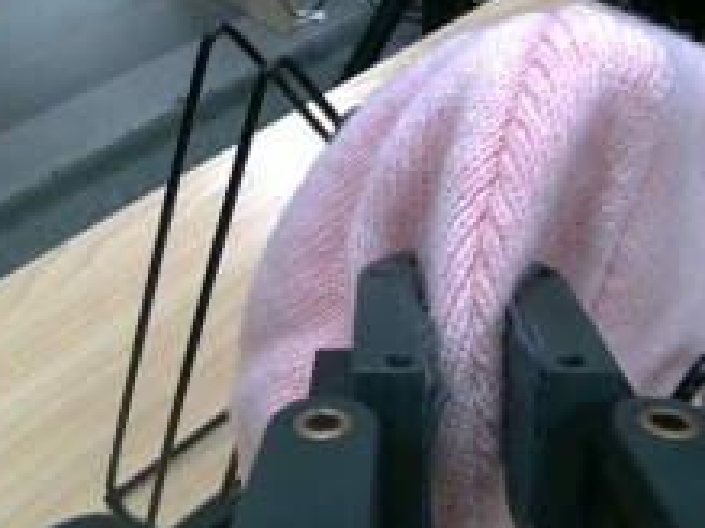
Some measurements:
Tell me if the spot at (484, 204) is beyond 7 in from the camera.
No
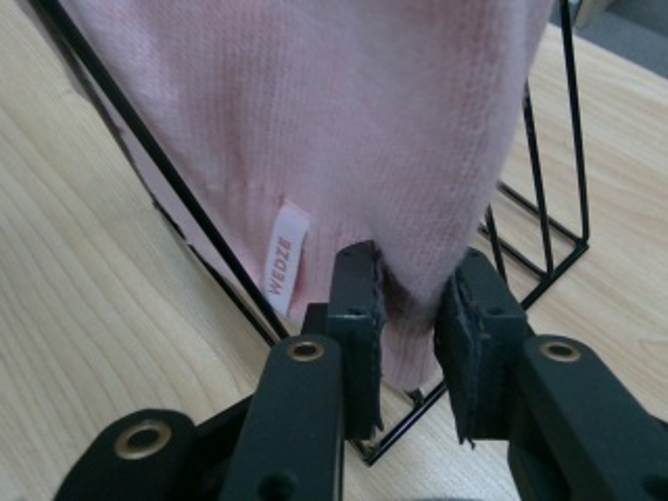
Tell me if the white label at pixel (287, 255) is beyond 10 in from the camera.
No
